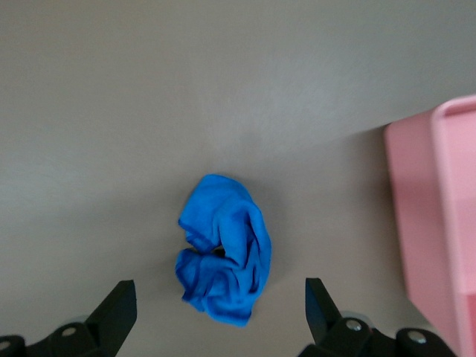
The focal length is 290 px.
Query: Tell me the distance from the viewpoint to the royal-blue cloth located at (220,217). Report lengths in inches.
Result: Somewhere near 11.4 in.
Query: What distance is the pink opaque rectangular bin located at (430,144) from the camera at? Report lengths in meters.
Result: Somewhere near 0.239 m.
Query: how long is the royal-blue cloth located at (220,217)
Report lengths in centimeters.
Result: I'd put the royal-blue cloth located at (220,217) at 15.3 cm.
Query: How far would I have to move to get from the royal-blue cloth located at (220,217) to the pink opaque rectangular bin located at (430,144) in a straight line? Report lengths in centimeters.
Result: Approximately 19.7 cm.
